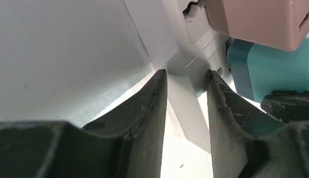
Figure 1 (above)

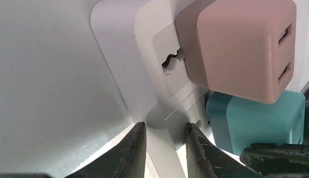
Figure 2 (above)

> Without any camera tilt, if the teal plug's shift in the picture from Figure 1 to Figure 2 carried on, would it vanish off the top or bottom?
Bottom.
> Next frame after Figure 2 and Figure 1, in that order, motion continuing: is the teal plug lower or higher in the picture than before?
Higher.
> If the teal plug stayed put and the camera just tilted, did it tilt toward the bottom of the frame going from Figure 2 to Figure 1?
Yes.
